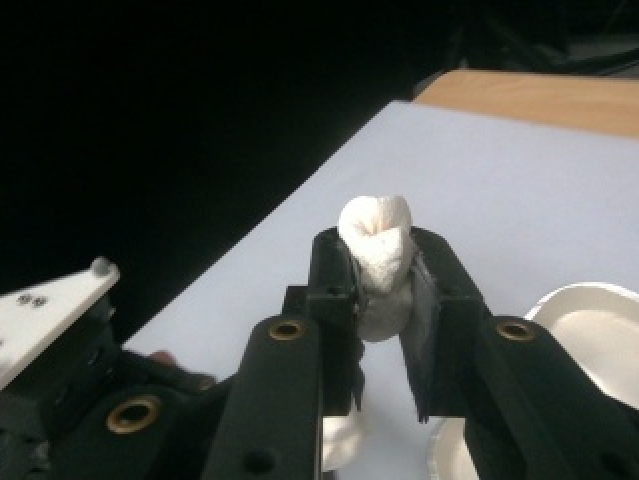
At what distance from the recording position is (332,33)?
3.768 feet

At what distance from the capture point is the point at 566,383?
0.058 m

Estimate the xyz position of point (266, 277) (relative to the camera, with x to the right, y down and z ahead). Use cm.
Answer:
(-5.2, 3.7, 43.6)

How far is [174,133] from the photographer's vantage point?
3.353ft

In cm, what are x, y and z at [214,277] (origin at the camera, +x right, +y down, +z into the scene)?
(-11.5, 4.1, 48.1)

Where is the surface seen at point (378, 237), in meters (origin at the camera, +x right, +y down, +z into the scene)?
(0.013, -0.001, 0.095)

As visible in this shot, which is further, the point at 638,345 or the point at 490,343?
the point at 638,345

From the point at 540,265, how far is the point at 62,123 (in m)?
0.965

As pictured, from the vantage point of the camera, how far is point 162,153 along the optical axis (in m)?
1.023

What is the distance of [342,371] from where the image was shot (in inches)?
3.11

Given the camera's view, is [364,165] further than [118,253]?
No

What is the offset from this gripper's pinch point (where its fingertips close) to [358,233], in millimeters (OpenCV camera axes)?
(-3, -8, -14)

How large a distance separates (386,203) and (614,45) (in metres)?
1.541

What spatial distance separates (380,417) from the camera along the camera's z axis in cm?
28.0

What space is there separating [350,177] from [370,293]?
1.308ft

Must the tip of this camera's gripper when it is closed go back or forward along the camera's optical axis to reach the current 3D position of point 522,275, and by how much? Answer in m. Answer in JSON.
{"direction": "forward", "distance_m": 0.186}

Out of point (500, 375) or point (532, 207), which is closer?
point (500, 375)

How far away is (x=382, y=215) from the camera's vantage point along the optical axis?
0.102 metres

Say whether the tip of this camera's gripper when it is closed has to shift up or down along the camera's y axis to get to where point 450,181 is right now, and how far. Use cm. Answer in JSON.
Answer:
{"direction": "up", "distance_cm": 6.1}

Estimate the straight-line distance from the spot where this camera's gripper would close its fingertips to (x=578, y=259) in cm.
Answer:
23.7

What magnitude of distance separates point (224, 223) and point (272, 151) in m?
0.228

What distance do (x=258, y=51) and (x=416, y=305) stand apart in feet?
3.608

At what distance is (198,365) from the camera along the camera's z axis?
0.399m

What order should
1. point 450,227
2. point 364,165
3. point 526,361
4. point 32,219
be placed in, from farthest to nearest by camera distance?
point 32,219 → point 364,165 → point 450,227 → point 526,361

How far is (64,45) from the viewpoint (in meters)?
0.885

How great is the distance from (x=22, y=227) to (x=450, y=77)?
91.0 centimetres

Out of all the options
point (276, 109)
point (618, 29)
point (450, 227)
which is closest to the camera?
point (450, 227)
